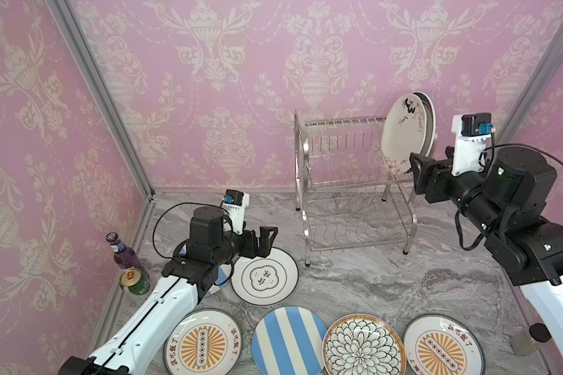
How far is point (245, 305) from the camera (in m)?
0.95
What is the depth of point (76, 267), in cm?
87.9
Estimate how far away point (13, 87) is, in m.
0.68
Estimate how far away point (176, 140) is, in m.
1.11
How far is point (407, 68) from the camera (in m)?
0.92
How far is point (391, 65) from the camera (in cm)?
91.4
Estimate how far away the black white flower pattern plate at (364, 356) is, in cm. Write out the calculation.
Actual size ≈ 20.5 cm
Opposite edges: (322, 356), (406, 356)
Size in the image = 406 - 322 = 84 px
Focal length ≈ 340 px
Depth = focal length · actual size / size in the image = 340 · 20.5 / 84 = 83.0 cm
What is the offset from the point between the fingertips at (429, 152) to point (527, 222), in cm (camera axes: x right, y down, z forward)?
6.6, 12.9, -16.6
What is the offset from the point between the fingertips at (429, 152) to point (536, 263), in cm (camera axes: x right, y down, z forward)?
4.3, 17.9, -21.5
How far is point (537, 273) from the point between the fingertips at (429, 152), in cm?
29.1
